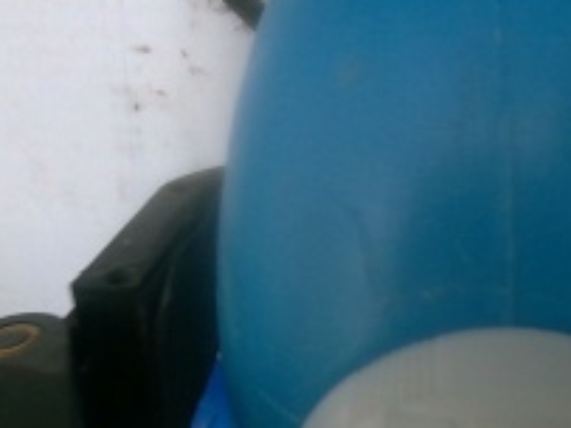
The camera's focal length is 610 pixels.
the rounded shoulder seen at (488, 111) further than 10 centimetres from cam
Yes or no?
no
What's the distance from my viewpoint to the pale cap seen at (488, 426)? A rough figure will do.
5 centimetres
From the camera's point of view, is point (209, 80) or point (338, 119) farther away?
point (209, 80)
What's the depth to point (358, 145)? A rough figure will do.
6 centimetres
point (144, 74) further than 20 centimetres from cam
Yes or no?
yes
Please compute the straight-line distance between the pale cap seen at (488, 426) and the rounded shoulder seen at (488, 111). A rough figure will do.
3 centimetres
